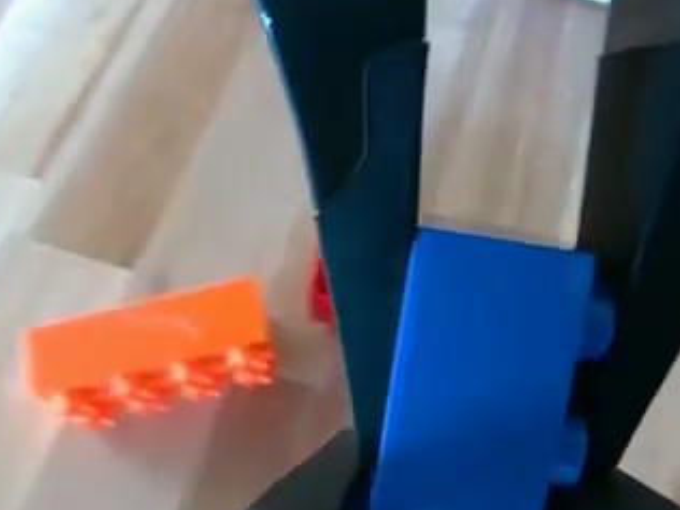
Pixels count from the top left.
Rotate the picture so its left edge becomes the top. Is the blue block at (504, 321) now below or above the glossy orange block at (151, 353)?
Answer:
below
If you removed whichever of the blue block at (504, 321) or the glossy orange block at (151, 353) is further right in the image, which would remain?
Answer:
the glossy orange block
